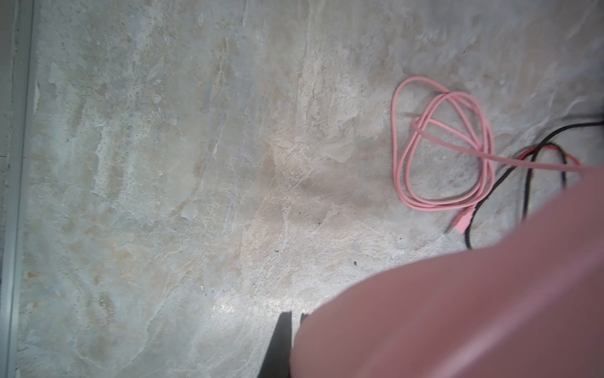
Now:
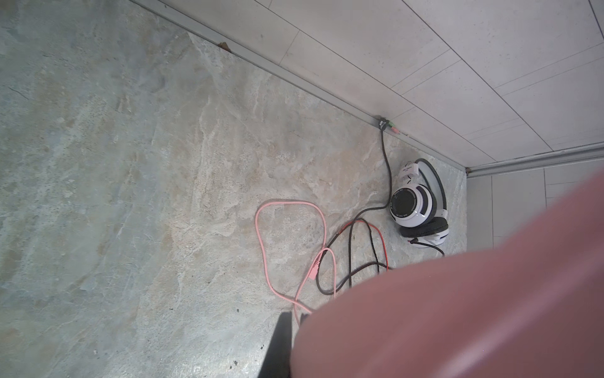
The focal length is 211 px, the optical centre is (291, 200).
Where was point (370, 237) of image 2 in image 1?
[563, 176]
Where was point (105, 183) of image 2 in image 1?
[194, 84]
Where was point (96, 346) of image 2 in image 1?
[202, 282]
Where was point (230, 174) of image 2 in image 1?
[346, 70]
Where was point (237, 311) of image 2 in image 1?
[354, 264]
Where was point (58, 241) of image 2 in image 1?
[154, 158]
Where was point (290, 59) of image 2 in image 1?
out of view
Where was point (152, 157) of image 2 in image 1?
[244, 45]
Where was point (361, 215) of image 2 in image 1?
[553, 139]
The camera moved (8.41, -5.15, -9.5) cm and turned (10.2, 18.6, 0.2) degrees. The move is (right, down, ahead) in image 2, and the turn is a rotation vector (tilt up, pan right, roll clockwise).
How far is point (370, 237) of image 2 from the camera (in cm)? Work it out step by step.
In image 1: (563, 176)
Lens distortion: small
Without the rotation = (563, 176) rotated by (-10.2, -18.6, -0.2) degrees = (431, 215)
Shift in x = 431 - 370 = 61 px
Pixels from centre = 431 - 291 = 140 px
Depth = (focal length * move right - pixels from centre * move ahead) / shift = (211 * 8.41 - 140 * (-9.5)) / 61 = (1774.51 - (-1330)) / 61 = 3104.51 / 61 = 50.9 cm
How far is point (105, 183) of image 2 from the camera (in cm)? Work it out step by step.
In image 1: (194, 84)
Lens distortion: small, but non-square pixels can throw off triangulation
Depth ≈ 28.4 cm
